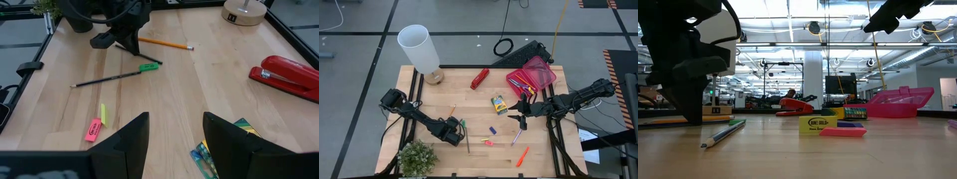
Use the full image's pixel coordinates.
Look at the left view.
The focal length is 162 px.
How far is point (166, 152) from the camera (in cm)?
29.1
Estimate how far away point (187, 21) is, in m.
0.56
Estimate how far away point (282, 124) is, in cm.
31.9
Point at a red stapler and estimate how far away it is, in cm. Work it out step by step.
Position in the image: (288, 74)
Edges: (283, 91), (293, 61)
Size in the image = √((293 - 283)² + (91 - 61)²) = 32 px
True size ≈ 6.6 cm
Depth = focal length × true size / size in the image = 162 × 6.6 / 32 = 33.4 cm
